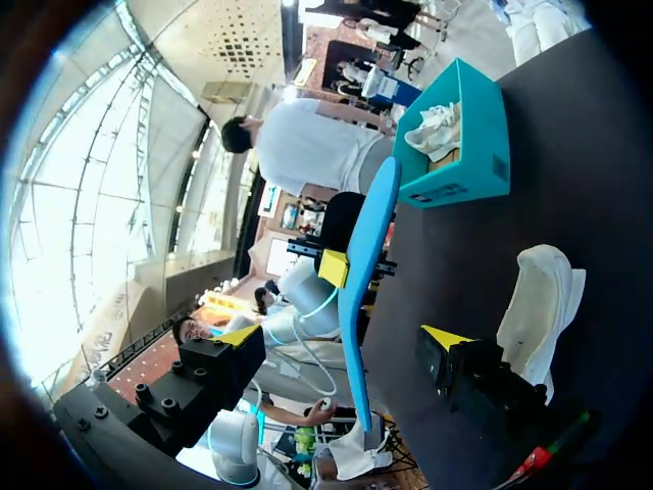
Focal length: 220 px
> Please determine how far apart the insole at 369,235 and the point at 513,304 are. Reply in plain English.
About 21.7 cm, straight-line.
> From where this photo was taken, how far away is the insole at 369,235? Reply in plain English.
I'd estimate 14.4 cm.
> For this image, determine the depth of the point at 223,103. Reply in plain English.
Depth: 439.0 cm.
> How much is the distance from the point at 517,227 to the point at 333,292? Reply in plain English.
Best guess: 38.6 cm.
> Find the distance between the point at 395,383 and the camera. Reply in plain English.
The point at 395,383 sits about 56.3 cm away.
